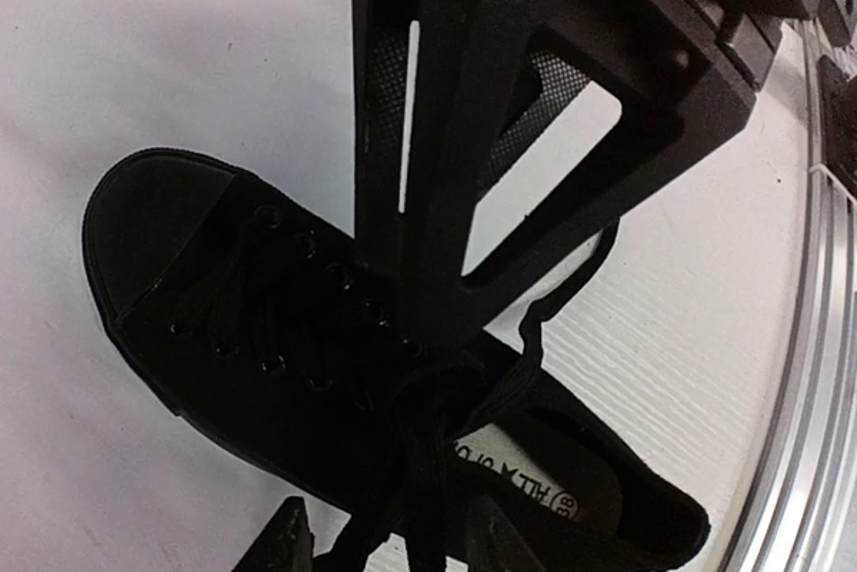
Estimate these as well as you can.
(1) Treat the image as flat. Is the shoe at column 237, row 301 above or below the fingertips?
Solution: In the image, the shoe at column 237, row 301 is above the fingertips.
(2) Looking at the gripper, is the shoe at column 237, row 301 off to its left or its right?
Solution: Should be left.
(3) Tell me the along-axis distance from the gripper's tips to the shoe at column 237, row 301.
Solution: It's 66 millimeters.
